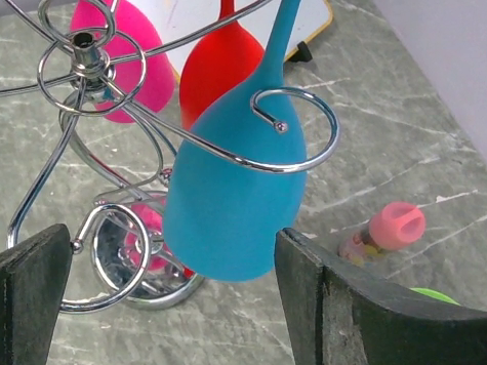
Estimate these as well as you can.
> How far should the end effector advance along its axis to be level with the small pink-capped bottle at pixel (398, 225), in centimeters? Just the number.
12.9
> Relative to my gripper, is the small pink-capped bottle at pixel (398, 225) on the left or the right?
right
